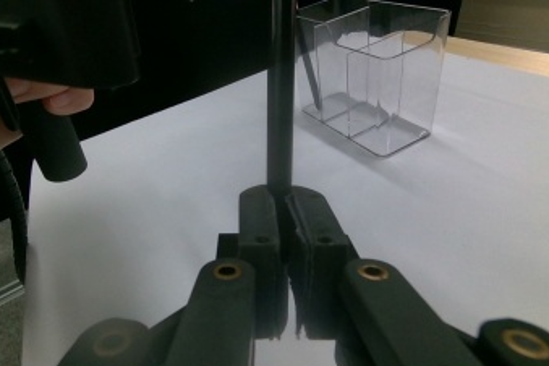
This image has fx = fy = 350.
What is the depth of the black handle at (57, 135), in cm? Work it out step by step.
True size: about 2.3 cm
Opposite edges: (32, 148), (73, 128)
Apparent size = sqrt((73 - 32)^2 + (148 - 128)^2) = 46 px
Depth = focal length * true size / apparent size = 350 * 2.3 / 46 = 17.5 cm
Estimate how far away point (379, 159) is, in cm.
29.5
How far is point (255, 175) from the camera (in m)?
0.314
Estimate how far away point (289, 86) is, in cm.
7.8
